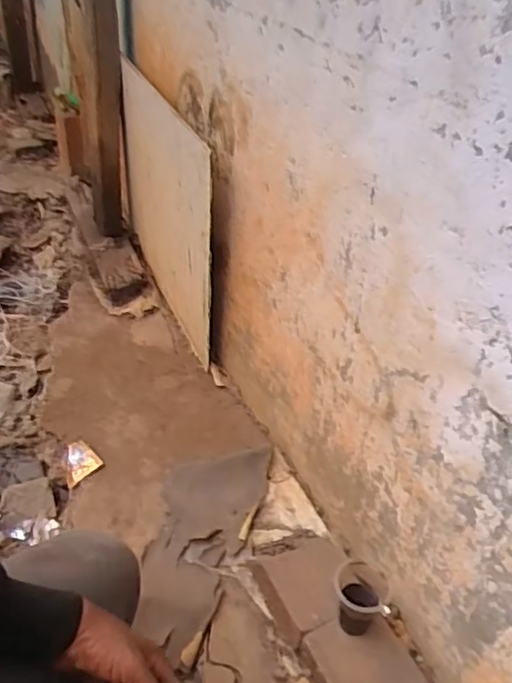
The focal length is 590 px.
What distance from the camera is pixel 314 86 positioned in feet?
2.453

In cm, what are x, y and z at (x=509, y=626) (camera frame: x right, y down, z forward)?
(27.4, 30.8, 63.7)

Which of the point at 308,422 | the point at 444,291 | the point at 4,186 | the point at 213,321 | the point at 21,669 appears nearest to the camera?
the point at 21,669

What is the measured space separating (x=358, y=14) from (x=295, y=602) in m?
0.756

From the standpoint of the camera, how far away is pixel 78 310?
1.567m

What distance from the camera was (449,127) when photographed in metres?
0.548

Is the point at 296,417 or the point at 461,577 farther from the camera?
the point at 296,417

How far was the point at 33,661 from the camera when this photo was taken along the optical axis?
522 millimetres

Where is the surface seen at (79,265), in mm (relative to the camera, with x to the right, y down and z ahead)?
(-500, -216, 1681)

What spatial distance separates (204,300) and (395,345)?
1.985ft

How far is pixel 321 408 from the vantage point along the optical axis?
0.930 metres

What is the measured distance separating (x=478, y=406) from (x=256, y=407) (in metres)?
0.640

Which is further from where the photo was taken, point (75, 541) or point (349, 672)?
point (349, 672)

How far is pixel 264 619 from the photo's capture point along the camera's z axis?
2.870ft

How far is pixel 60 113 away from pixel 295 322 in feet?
5.163

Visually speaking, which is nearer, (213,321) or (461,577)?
(461,577)

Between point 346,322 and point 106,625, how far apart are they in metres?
0.461

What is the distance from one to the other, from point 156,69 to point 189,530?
988 millimetres

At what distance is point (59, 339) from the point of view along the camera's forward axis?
1.420m

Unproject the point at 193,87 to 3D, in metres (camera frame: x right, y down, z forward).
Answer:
(-0.122, -0.497, 1.152)

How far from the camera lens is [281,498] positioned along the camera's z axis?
1032 millimetres

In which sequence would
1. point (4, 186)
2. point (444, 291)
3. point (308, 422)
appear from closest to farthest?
point (444, 291) → point (308, 422) → point (4, 186)

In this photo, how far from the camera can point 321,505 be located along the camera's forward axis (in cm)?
100.3
